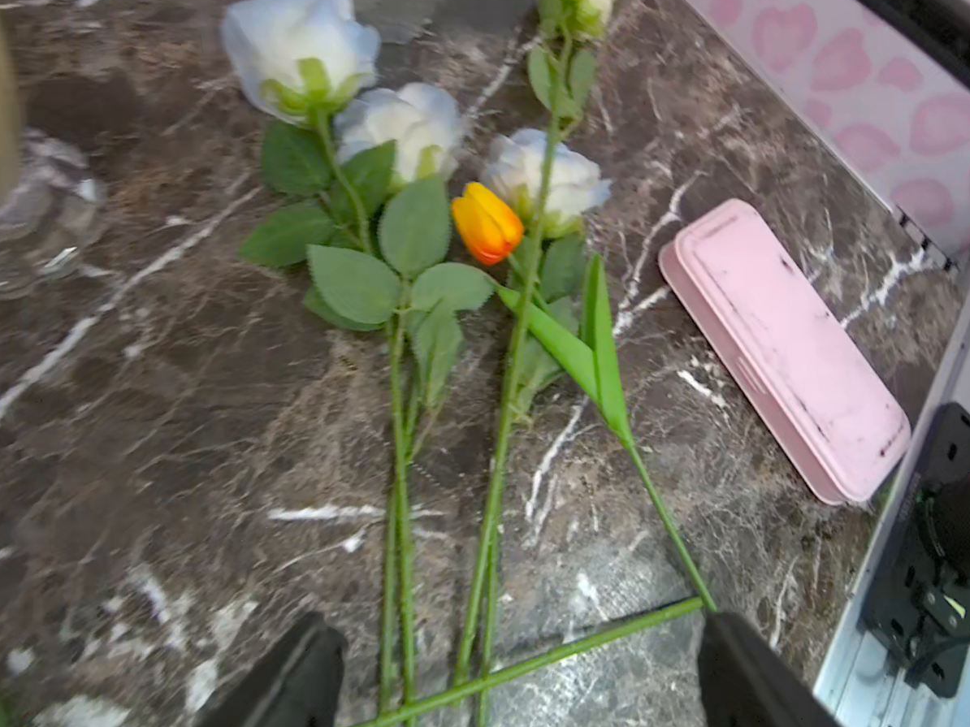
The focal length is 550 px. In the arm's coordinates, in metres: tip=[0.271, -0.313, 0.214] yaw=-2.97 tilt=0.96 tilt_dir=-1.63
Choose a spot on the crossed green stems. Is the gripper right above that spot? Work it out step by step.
Crossed green stems: at (400, 520)
Going straight down, the gripper lands at: (394, 624)
Gap right in the picture ≈ -0.002 m
Gap up in the picture ≈ 0.045 m
Picture right, in the arm's axes = (cos(yaw), sin(yaw)) = (cos(-2.97), sin(-2.97)) = (-0.985, -0.171)
Picture up, in the arm's axes = (-sin(yaw), cos(yaw)) = (0.171, -0.985)
Move = gap right · picture right + gap up · picture up = -0.002 · (-0.985, -0.171) + 0.045 · (0.171, -0.985) = (0.010, -0.044) m
New position = tip + move = (0.271, -0.313) + (0.010, -0.044) = (0.281, -0.357) m
Distance to move = √(0.010² + (-0.044)²) = 0.045 m
Lined up (within 0.02 m)? 0.045 ≥ 0.02, so no
